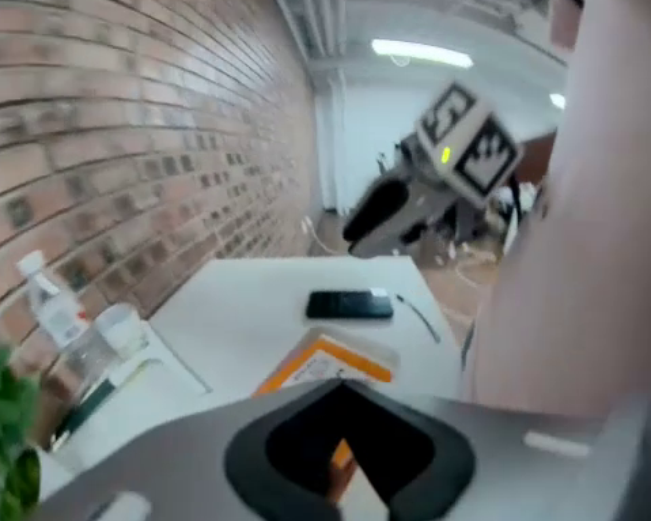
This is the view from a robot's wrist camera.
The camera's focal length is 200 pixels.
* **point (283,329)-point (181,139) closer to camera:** point (283,329)
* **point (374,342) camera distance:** 287 millimeters
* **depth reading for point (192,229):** 534 millimeters
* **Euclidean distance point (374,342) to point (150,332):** 405 millimeters
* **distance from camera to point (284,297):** 405 millimeters
